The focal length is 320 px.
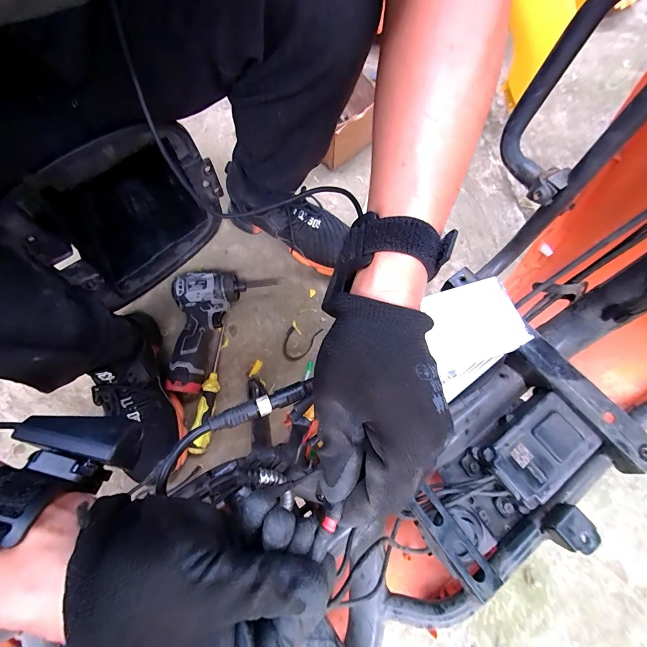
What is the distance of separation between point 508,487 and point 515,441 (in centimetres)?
3.9

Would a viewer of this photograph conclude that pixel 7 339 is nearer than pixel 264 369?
Yes

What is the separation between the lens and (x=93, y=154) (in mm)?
404

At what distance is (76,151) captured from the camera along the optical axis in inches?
15.27

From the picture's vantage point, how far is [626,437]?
0.276 metres

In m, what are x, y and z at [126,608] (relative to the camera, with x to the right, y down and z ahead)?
(-0.085, 0.123, 0.139)

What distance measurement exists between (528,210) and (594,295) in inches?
16.18

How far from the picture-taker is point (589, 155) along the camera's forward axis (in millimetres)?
263

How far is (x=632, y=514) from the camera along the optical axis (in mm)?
486

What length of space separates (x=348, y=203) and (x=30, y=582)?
626mm

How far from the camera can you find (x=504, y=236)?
61.7 centimetres

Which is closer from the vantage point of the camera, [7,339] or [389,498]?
[389,498]

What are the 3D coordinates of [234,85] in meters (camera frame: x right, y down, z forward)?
(-0.073, -0.196, 0.266)

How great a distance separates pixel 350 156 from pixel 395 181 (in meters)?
0.551

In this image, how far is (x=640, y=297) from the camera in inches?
10.41

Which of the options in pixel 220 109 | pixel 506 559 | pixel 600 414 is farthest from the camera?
pixel 220 109

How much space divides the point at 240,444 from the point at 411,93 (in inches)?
19.89

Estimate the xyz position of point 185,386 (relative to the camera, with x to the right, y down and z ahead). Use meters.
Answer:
(-0.213, 0.098, 0.499)

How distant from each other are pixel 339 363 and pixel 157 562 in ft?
0.410

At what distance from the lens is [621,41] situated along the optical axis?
76.3cm

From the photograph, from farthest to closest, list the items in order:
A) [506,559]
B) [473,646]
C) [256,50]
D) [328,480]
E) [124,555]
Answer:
[473,646] > [506,559] > [256,50] > [328,480] > [124,555]

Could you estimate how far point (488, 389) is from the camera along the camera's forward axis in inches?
12.79

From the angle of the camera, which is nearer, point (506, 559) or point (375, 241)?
point (375, 241)
